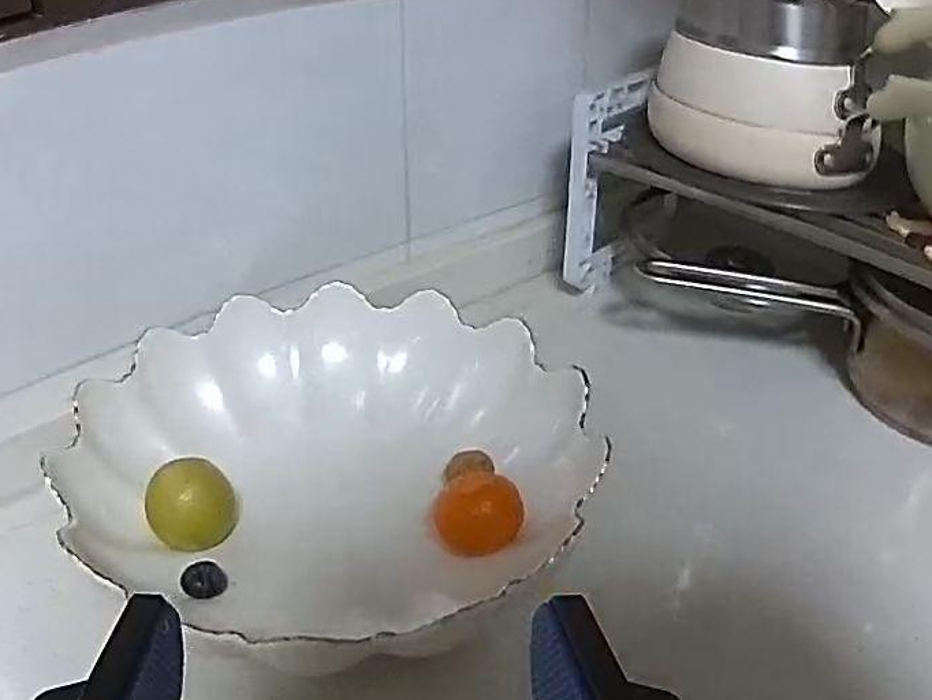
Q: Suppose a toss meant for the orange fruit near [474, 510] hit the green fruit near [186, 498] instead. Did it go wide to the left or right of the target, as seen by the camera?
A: Left.
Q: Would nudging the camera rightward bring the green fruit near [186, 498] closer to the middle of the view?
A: No.
